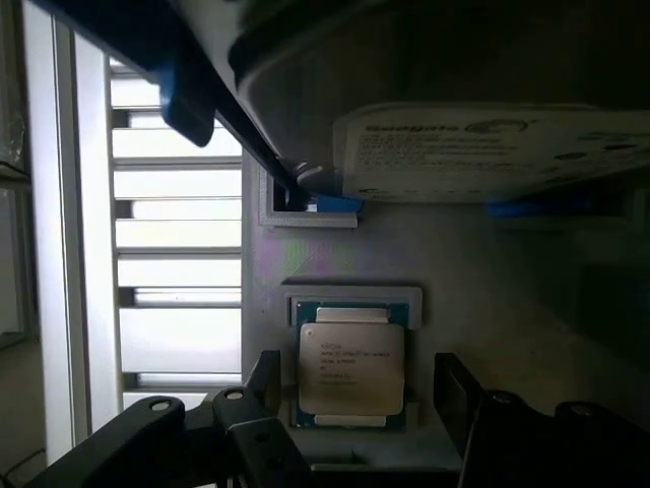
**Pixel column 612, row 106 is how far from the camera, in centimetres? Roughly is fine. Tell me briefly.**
Roughly 5 centimetres from the viewpoint.

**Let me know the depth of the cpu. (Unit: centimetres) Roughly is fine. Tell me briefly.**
Roughly 16 centimetres from the viewpoint.

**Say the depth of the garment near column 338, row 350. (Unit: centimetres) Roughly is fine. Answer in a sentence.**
I'd need a view that shows the garment, and this one doesn't.

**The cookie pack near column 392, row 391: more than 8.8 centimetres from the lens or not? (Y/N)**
I don't see any cookie pack in this image.

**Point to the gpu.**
I can't find the gpu in this picture.

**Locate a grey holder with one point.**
column 414, row 302

